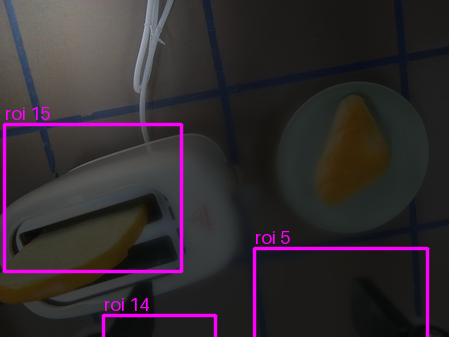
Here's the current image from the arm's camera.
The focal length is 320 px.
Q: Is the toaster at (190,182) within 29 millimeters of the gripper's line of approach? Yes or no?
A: No.
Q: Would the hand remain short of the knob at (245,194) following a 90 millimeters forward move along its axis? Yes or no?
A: Yes.
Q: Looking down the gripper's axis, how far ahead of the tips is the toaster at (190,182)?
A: 127 millimeters.
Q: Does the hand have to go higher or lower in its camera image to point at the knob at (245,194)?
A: Up.
